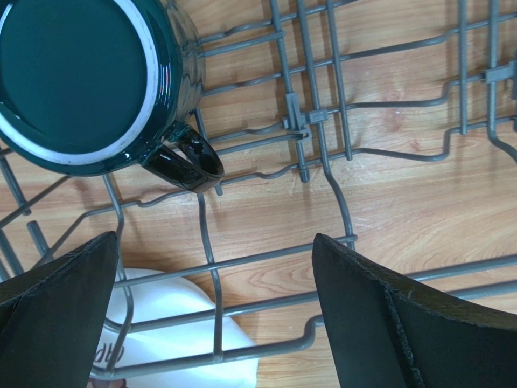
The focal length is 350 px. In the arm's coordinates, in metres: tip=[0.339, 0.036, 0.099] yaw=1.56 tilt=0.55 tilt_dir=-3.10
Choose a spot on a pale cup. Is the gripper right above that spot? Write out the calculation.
Pale cup: pixel (182, 344)
Going straight down, the gripper lands at: (220, 182)
Error right in the picture: about -0.022 m
Error up in the picture: about -0.100 m
Picture right, in the arm's axes = (cos(yaw), sin(yaw)) = (cos(1.56), sin(1.56)) = (0.011, 1.000)
Picture up, in the arm's axes = (-sin(yaw), cos(yaw)) = (-1.000, 0.011)
Move = error right * picture right + error up * picture up = -0.022 * (0.011, 1.000) + (-0.100) * (-1.000, 0.011) = (0.100, -0.023) m
Target = tip + move = (0.339, 0.036) + (0.100, -0.023) = (0.439, 0.013) m
Length of the move = sqrt(0.100^2 + (-0.023)^2) = 0.103 m
Lined up (within 0.02 m)? 0.103 >= 0.02, so no
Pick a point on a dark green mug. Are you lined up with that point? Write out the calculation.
Dark green mug: pixel (69, 77)
Going straight down, the gripper lands at: (220, 182)
Error right in the picture: about -0.052 m
Error up in the picture: about 0.065 m
Picture right, in the arm's axes = (cos(yaw), sin(yaw)) = (cos(1.56), sin(1.56)) = (0.011, 1.000)
Picture up, in the arm's axes = (-sin(yaw), cos(yaw)) = (-1.000, 0.011)
Move = error right * picture right + error up * picture up = -0.052 * (0.011, 1.000) + 0.065 * (-1.000, 0.011) = (-0.066, -0.051) m
Target = tip + move = (0.339, 0.036) + (-0.066, -0.051) = (0.273, -0.015) m
Length of the move = sqrt((-0.066)^2 + (-0.051)^2) = 0.083 m
Lined up (within 0.02 m)? 0.083 >= 0.02, so no
